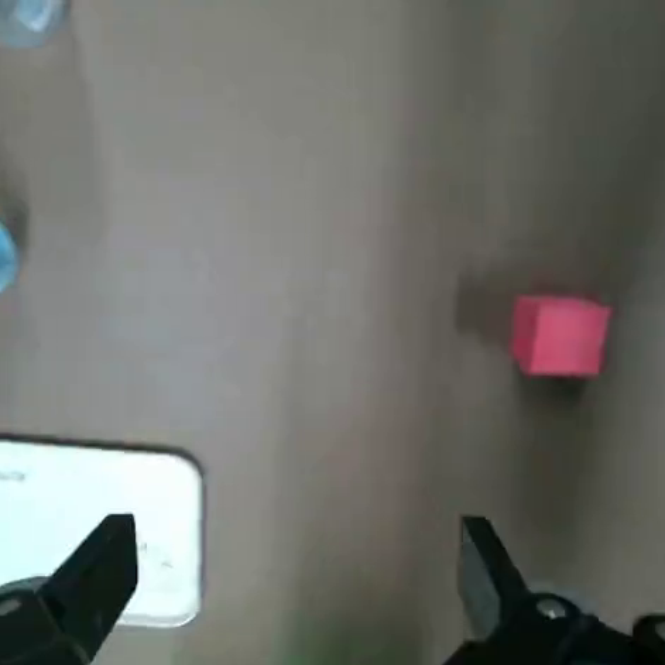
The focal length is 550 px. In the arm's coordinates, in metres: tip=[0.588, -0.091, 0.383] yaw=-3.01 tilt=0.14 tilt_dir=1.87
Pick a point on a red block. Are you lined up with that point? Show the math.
Red block: at (558, 331)
Going straight down, the gripper lands at: (318, 296)
Offset right in the image ≈ 0.207 m
Offset up in the image ≈ -0.021 m
Image right, in the arm's axes = (cos(yaw), sin(yaw)) = (cos(-3.01), sin(-3.01)) = (-0.991, -0.131)
Image up, in the arm's axes = (-sin(yaw), cos(yaw)) = (0.131, -0.991)
Move = offset right × image right + offset up × image up = 0.207 × (-0.991, -0.131) + (-0.021) × (0.131, -0.991) = (-0.208, -0.006) m
Target = tip + move = (0.588, -0.091) + (-0.208, -0.006) = (0.380, -0.097) m
Length of the move = √((-0.208)² + (-0.006)²) = 0.208 m
Lined up (within 0.02 m)? 0.208 ≥ 0.02, so no
